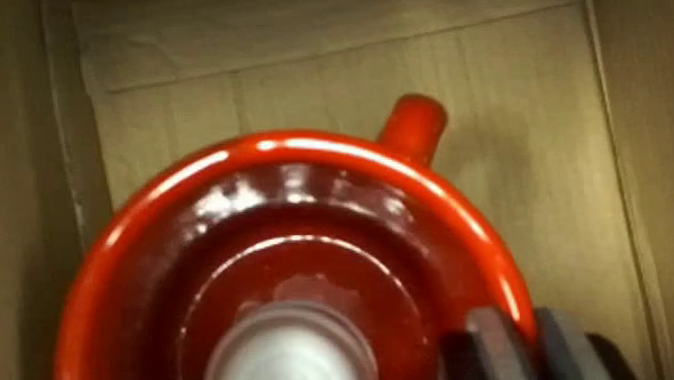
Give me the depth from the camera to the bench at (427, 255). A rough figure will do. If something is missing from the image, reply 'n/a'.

n/a

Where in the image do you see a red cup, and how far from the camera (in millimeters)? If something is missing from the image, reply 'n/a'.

(318, 253), 182mm

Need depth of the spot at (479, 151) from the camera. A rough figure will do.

248mm

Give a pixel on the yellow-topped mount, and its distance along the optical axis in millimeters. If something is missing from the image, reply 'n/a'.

n/a

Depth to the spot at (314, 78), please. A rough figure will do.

251mm

